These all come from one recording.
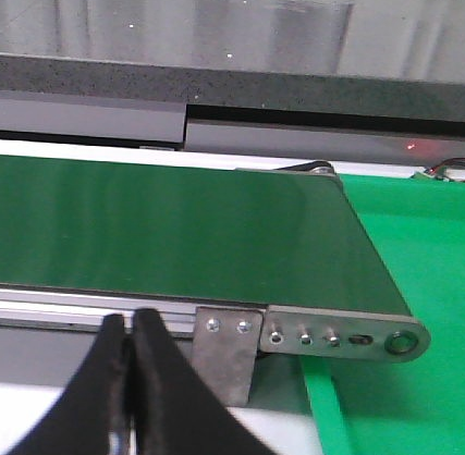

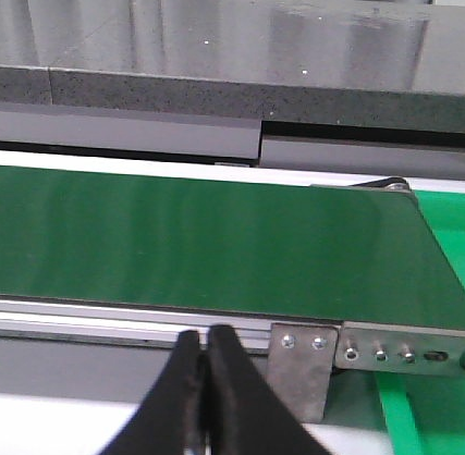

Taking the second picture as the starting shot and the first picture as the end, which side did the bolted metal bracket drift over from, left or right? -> right
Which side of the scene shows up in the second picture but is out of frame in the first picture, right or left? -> left
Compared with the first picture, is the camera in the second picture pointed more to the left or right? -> left
